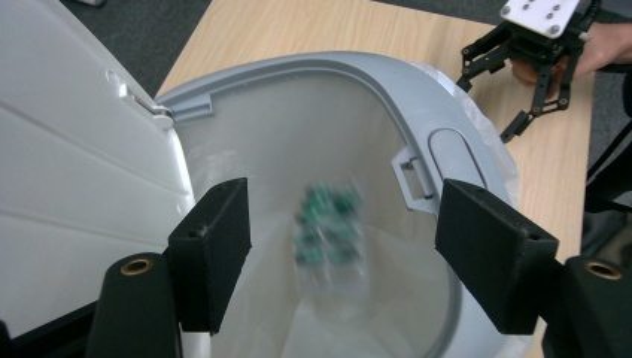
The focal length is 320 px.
Input: Which one's further back, pixel (555, 76) or pixel (441, 102)? Use a full sentence.
Output: Looking at pixel (555, 76) and pixel (441, 102), the one further back is pixel (555, 76).
Input: Tell me how far into the scene pixel (362, 173) sits, measured from the camera. Use a full sentence.
Output: From the viewpoint of this photo, pixel (362, 173) is 239 millimeters away.
Input: Estimate the distance between the camera and pixel (336, 63). Use a full sentence.
Output: From where the picture was taken, pixel (336, 63) is about 187 millimeters away.
Input: Pixel (49, 205) and pixel (449, 52): how much farther off is the second one? Use a full sentence.
Output: How much farther pixel (449, 52) is than pixel (49, 205) from the camera: 368 millimeters.
Input: Tell me the distance from the viewpoint to pixel (416, 137). Use a full sentence.
Output: The scene depth at pixel (416, 137) is 164 millimeters.
